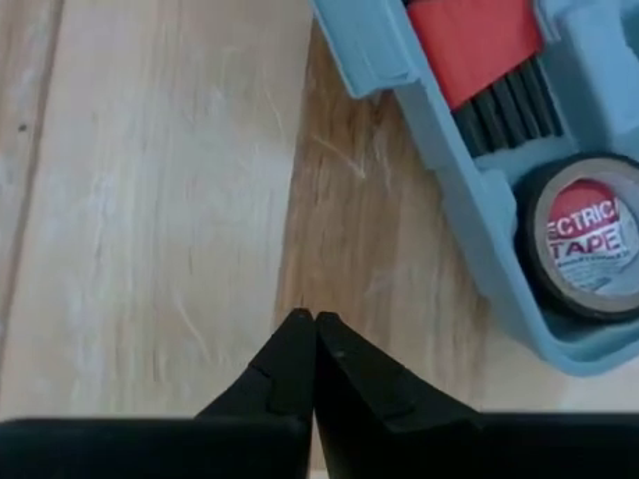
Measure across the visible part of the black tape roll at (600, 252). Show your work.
Physical size: about 4.5 cm
Opposite edges: (600, 153), (600, 322)
Size in the image = 322 - 153 = 169 px
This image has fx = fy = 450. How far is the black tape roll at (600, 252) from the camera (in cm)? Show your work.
Distance = focal length * physical size / size in the image = 450 * 4.5 / 169 = 12.0 cm
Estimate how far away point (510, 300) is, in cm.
11.6
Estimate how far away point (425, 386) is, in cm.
6.7
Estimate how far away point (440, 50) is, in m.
0.12
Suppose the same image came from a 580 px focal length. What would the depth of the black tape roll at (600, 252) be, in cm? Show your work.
Distance = focal length * physical size / size in the image = 580 * 4.5 / 169 = 15.4 cm
